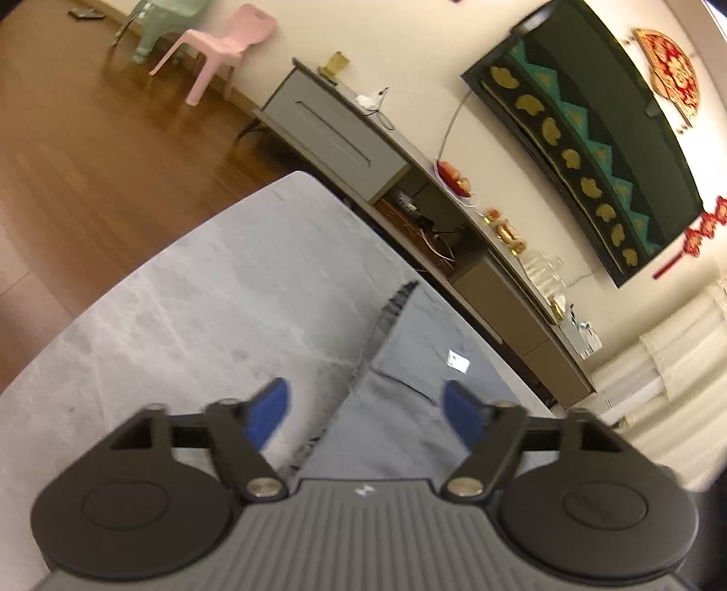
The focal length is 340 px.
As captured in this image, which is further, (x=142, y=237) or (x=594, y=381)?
(x=594, y=381)

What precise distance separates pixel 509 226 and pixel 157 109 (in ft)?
5.923

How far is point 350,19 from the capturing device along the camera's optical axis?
1242 mm

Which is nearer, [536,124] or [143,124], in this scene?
[143,124]

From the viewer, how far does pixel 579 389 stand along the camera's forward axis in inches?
66.90

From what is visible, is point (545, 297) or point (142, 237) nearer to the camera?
point (142, 237)

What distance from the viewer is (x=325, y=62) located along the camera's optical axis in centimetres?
139.1

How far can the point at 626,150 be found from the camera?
1.206m

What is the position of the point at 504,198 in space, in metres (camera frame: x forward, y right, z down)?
(1.604, 0.724, -0.574)

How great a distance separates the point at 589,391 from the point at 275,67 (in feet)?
8.399

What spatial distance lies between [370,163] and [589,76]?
3.939 feet

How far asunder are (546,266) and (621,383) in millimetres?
932

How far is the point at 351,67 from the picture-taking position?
4.548 feet

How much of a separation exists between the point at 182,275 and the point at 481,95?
1.609m

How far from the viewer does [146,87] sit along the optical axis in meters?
1.093

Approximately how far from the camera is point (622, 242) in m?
1.462

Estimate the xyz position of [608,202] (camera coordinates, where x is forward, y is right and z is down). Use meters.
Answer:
(1.381, 1.272, -0.558)

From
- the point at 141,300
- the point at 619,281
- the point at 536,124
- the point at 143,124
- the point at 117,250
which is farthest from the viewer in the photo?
the point at 619,281

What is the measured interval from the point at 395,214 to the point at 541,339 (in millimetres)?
966

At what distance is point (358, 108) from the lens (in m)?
1.218

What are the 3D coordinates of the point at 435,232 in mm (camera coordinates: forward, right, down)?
(1610, 342, -372)

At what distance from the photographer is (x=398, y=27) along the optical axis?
1236 millimetres

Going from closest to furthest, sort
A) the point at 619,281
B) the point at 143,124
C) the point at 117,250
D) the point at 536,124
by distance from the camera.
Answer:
the point at 117,250 < the point at 143,124 < the point at 536,124 < the point at 619,281
